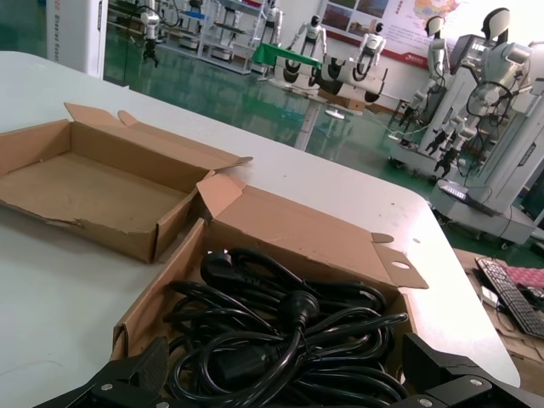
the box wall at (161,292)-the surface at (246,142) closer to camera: the box wall at (161,292)
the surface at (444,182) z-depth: 209cm
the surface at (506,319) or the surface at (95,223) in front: the surface at (95,223)
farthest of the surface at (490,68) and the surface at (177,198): the surface at (490,68)
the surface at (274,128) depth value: 340cm
